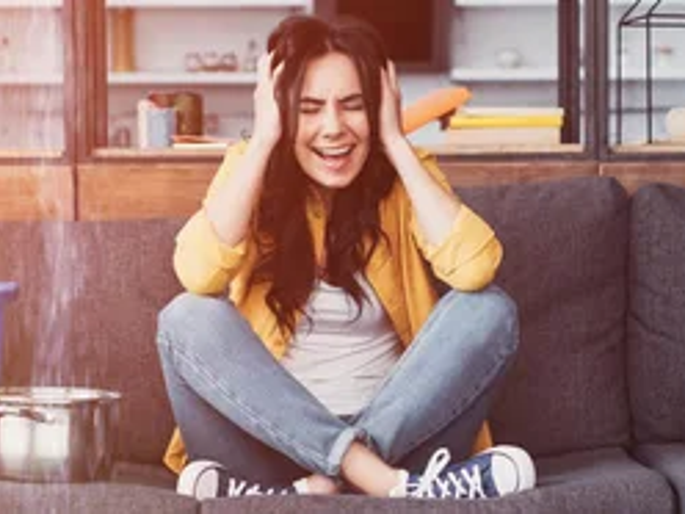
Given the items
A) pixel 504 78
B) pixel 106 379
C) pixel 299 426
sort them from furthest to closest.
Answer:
pixel 504 78, pixel 106 379, pixel 299 426

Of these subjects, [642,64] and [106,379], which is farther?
[642,64]

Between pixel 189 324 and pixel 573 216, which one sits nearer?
pixel 189 324

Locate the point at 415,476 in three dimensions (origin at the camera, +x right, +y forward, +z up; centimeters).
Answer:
(9, 240, -28)

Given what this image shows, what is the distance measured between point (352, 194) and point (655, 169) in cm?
71

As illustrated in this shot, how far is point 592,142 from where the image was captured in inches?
126

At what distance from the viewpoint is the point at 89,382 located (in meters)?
2.85

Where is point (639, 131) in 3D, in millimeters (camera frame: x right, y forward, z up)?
(1162, 7241, 492)

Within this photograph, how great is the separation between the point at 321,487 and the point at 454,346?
0.84 feet

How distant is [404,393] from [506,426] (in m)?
0.44

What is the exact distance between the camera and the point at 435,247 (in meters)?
2.60

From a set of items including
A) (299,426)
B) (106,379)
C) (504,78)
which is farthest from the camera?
(504,78)

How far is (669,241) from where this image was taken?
296 centimetres

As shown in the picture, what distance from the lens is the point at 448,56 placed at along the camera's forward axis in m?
7.00

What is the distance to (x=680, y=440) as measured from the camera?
2907mm

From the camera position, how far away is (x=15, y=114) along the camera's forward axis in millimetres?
7131

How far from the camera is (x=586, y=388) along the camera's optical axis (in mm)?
2881

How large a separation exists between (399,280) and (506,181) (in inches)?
21.1

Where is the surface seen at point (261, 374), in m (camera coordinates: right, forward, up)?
(-0.11, 2.44, -0.15)

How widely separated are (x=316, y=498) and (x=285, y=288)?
43cm

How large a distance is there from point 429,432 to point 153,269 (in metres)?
0.62

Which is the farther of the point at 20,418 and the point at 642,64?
the point at 642,64

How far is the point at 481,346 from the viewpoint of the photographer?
248cm
